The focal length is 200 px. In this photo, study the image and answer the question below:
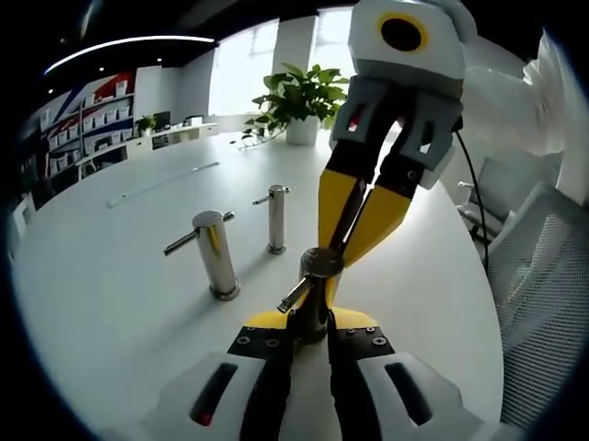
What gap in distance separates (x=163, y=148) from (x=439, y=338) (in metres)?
1.069

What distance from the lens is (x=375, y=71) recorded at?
0.094 meters

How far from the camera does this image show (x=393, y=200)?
86mm

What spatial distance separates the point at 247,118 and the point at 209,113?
1.312 meters

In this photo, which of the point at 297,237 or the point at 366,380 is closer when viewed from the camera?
the point at 366,380

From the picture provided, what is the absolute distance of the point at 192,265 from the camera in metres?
0.152

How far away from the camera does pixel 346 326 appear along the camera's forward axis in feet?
0.271

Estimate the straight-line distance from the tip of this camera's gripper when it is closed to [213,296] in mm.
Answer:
77

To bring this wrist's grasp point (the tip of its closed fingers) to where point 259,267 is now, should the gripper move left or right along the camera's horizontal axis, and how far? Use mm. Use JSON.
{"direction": "left", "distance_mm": 45}

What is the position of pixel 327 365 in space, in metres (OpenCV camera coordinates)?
(0.013, 0.086, 0.096)

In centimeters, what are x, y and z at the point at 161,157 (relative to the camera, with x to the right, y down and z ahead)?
(-51.2, -23.4, 51.7)

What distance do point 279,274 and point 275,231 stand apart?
1.45 inches

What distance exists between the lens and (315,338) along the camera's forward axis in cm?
10.7

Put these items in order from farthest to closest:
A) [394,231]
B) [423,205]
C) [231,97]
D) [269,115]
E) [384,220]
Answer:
1. [231,97]
2. [269,115]
3. [423,205]
4. [394,231]
5. [384,220]

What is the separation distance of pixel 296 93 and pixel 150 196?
625 mm

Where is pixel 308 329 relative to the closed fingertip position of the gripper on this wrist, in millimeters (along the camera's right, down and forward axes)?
(-2, 3, -14)

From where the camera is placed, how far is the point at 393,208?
0.281 ft

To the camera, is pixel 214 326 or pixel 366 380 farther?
pixel 214 326

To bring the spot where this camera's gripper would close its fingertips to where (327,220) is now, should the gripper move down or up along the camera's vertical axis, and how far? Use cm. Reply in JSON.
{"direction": "up", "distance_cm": 6.1}

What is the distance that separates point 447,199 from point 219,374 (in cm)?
53.7

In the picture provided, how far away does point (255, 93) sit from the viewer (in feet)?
8.990

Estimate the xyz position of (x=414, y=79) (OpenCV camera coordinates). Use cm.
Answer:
(6.8, -9.1, 8.3)

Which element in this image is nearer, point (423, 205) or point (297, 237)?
point (297, 237)

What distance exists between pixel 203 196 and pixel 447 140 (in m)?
0.308

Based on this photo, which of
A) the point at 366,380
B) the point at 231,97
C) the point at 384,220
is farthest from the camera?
the point at 231,97

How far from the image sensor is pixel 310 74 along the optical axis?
60.9cm

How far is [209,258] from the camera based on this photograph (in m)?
0.109
